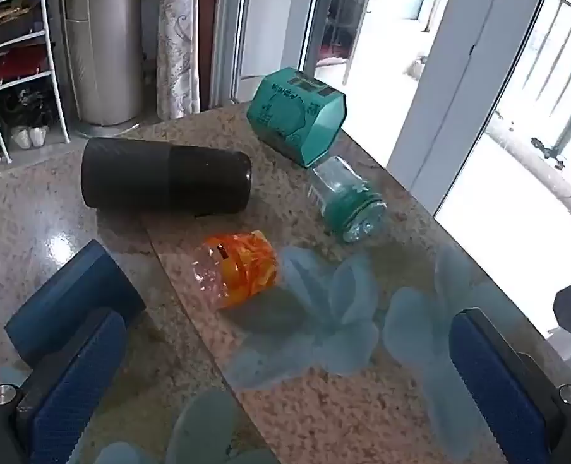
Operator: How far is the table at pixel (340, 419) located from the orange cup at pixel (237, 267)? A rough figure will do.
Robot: The distance is about 0.16 metres.
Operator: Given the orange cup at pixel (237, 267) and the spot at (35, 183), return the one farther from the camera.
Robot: The spot at (35, 183) is deeper.
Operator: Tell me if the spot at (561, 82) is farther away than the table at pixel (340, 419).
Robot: yes
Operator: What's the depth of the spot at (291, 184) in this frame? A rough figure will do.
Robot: About 0.47 metres.
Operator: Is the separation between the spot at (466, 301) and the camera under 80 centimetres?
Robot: yes
